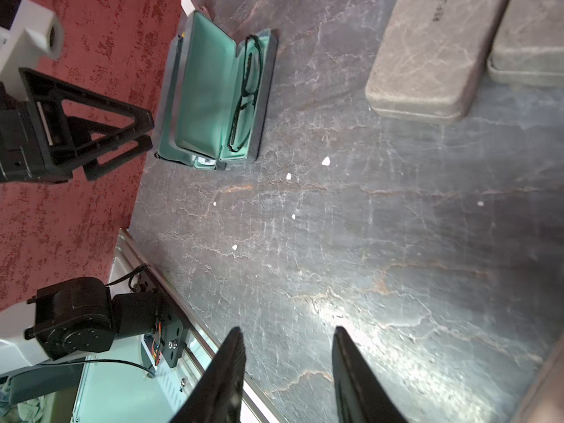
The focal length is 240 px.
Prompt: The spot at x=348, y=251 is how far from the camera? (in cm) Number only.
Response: 21.0

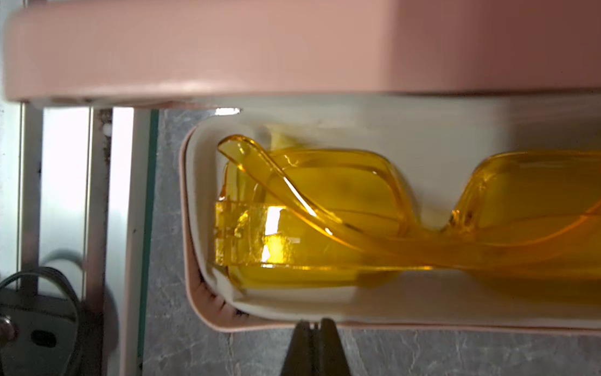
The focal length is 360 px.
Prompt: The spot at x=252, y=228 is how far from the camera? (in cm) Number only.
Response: 12.1

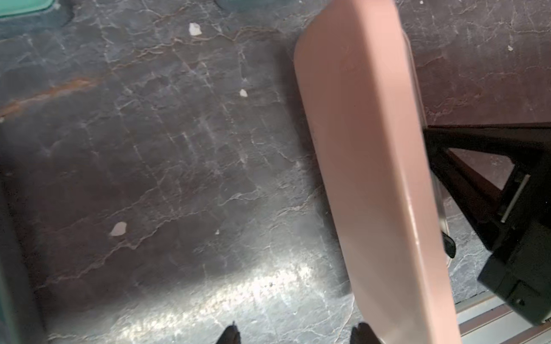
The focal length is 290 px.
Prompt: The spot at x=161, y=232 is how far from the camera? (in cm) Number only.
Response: 16.9

